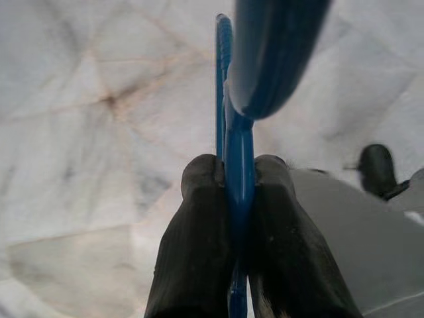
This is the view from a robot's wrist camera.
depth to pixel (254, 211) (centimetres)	7.0
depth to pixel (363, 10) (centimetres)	60.3
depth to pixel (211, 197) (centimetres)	7.0
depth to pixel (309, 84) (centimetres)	61.4
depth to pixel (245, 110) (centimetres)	6.9
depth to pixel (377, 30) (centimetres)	60.1
